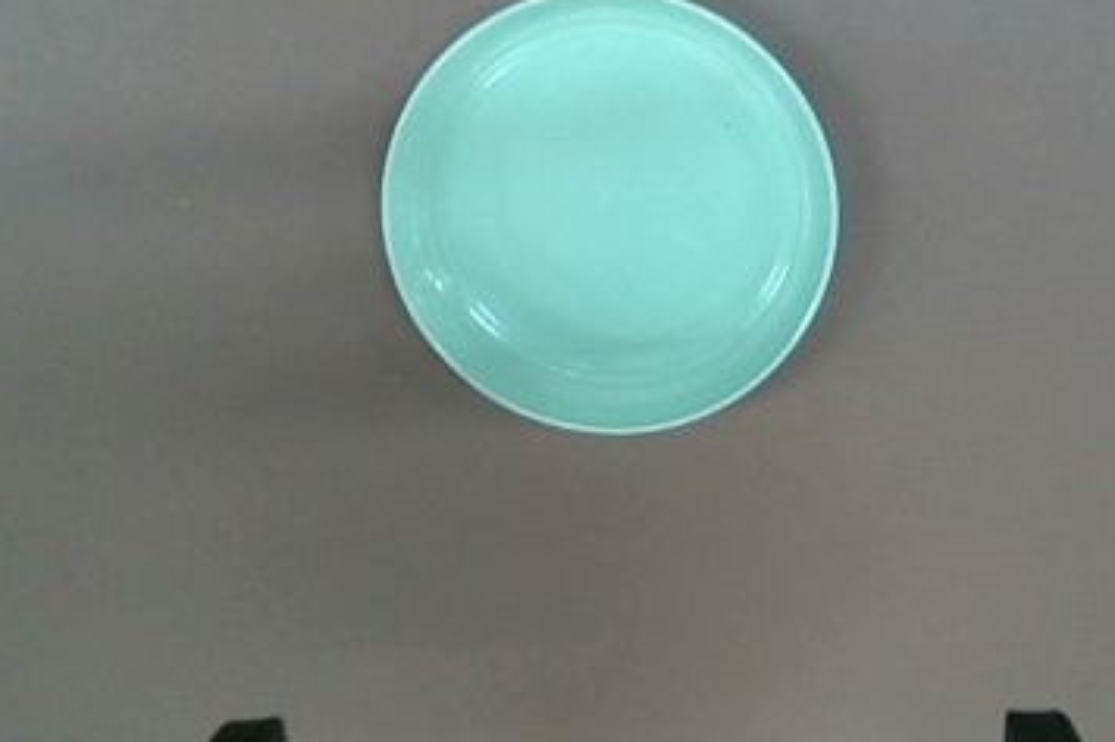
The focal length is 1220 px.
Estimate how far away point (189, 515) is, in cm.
59.6
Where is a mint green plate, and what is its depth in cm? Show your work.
Pixel: (612, 195)
Edge pixels: (383, 209), (837, 209)
Span in the image = 837 - 383 = 454 px
Real span: about 19.8 cm
Depth = focal length * real span / span in the image = 1220 * 19.8 / 454 = 53.2 cm
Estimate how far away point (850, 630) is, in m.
0.607
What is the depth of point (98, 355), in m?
0.574
